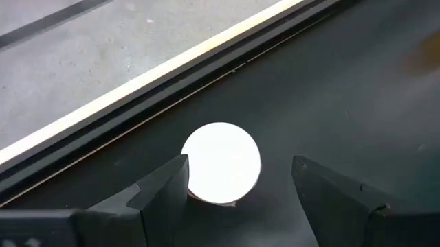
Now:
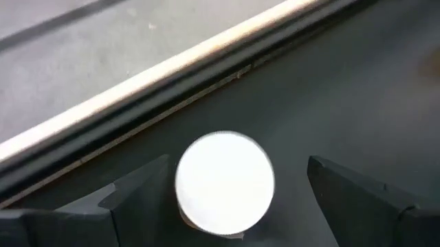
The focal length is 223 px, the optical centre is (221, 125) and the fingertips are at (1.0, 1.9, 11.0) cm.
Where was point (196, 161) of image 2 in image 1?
[197, 147]
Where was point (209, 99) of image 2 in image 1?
[206, 93]
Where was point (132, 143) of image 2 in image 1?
[138, 134]
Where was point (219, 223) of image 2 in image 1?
[215, 194]
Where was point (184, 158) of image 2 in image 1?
[185, 146]
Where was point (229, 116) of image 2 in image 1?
[225, 108]
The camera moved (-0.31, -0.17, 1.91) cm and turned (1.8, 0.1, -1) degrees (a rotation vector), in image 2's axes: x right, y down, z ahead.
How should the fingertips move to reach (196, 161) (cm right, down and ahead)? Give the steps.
Same point in image 1: (197, 147)
Lens distortion: small
With the camera's turn undone = (197, 147) rotated by (-1.8, -0.1, 1) degrees = (196, 154)
Disparity in y = 154 - 161 = -7 px, too small to triangulate
Estimated depth ≈ 10.1 cm
Right of the camera = (x - centre x) · depth / focal length = (196 - 221) · 10.1 / 223 = -1.1 cm
Down from the camera = (y - centre y) · depth / focal length = (161 - 125) · 10.1 / 223 = 1.6 cm
Offset = (right, down, depth) - fingertips = (-1.1, 1.6, 10.1) - (1.0, 1.9, 11.0) = (-2.1, -0.3, -0.9) cm
If I closed now, would that point be between the fingertips? maybe
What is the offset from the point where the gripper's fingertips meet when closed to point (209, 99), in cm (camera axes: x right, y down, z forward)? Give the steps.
Same point in image 1: (206, 93)
Lens distortion: small
With the camera's turn undone = (206, 93) rotated by (-1.8, -0.1, 1) degrees = (206, 100)
Disparity in x = 206 - 209 = -3 px, too small to triangulate
Estimated depth ≈ 18.6 cm
Right of the camera = (x - centre x) · depth / focal length = (209 - 221) · 18.6 / 223 = -1.0 cm
Down from the camera = (y - centre y) · depth / focal length = (99 - 125) · 18.6 / 223 = -2.2 cm
Offset = (right, down, depth) - fingertips = (-1.0, -2.2, 18.6) - (1.0, 1.9, 11.0) = (-2.0, -4.1, 7.6) cm
If I closed now, would that point be between the fingertips? no
